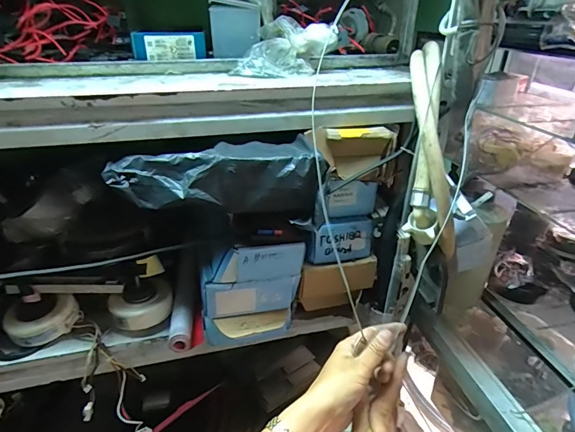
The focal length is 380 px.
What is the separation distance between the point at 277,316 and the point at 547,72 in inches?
28.31

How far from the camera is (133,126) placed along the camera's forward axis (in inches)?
15.99

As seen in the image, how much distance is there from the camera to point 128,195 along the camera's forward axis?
41.4cm

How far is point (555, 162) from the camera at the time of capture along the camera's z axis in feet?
2.152

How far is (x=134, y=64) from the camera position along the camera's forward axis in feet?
1.660

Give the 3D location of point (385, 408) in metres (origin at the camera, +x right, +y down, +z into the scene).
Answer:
(0.110, 0.216, 0.425)

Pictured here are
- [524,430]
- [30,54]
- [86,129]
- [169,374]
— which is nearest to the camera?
[86,129]

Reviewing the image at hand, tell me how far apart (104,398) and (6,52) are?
1.919ft

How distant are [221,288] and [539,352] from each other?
48.8 cm

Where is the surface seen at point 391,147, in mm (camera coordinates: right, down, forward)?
(131, -86, 477)

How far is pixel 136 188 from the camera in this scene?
0.415 m

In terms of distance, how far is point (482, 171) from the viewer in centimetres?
70.0

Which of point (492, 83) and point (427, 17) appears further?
point (492, 83)

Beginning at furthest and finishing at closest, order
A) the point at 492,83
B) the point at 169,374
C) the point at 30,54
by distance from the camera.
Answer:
the point at 169,374, the point at 492,83, the point at 30,54

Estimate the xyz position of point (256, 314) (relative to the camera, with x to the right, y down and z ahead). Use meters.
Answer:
(-0.043, 0.136, 0.525)

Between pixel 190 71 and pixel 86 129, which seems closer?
pixel 86 129

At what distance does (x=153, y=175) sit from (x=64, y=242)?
229mm

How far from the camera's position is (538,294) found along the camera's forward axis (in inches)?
25.69

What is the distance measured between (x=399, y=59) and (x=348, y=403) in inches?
19.06

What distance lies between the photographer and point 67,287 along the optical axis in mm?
544

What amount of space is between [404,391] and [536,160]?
0.743 m

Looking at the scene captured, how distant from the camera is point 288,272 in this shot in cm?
50.6

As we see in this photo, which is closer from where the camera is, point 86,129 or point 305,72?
point 86,129
